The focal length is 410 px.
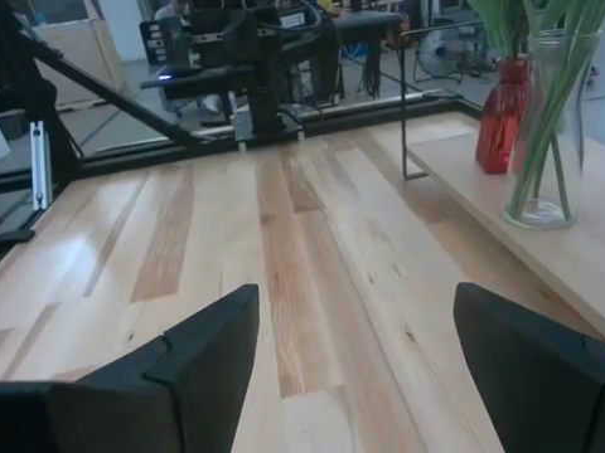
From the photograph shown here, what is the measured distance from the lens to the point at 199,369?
0.068 meters

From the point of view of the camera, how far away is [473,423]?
0.241 metres

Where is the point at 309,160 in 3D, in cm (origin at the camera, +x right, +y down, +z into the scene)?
(1.2, -10.6, 65.7)

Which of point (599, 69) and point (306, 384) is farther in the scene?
point (599, 69)

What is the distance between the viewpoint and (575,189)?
12.39 inches

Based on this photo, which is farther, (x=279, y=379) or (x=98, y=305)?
(x=98, y=305)

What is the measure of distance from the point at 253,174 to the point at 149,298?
0.965ft

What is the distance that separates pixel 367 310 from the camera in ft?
1.115

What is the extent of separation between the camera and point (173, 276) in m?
0.427

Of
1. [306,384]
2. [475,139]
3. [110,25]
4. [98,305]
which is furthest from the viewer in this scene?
[110,25]

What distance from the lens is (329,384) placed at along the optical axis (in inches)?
11.09

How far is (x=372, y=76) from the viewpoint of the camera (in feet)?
5.058

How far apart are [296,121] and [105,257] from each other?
412mm

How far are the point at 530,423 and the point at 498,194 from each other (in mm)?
352

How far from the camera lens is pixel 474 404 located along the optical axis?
0.252 metres

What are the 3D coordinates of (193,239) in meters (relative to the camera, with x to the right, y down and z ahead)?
(-0.128, 0.016, 0.488)

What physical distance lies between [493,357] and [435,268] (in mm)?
302
